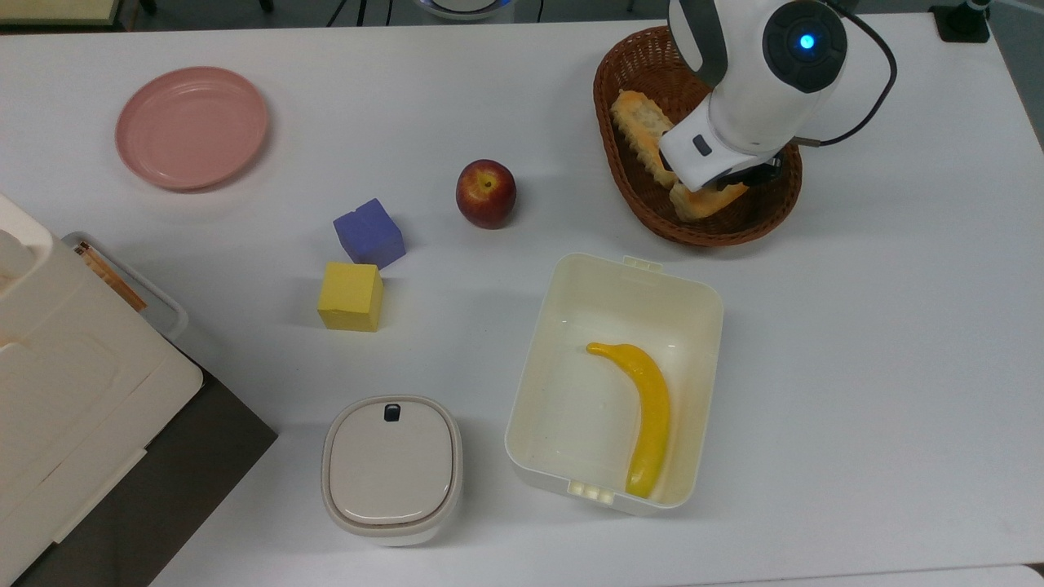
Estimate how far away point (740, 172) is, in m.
0.78
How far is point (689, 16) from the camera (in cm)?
62.8
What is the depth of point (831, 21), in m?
0.57
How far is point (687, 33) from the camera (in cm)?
64.0
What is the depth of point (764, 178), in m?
0.84
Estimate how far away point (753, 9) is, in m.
0.59
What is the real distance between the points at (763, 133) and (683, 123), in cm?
9.2
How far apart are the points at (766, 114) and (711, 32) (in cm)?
8.5
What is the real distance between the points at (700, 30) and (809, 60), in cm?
10.1
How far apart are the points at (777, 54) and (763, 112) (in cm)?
5.6
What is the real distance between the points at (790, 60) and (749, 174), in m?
0.31
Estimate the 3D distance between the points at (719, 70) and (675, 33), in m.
0.07
